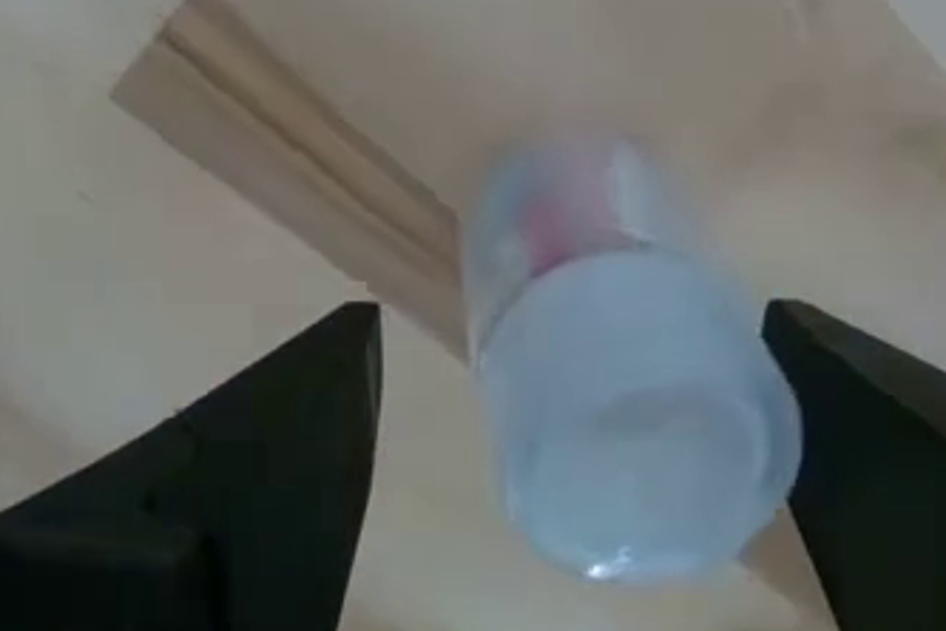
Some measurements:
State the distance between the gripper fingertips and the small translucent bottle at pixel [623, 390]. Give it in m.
0.030
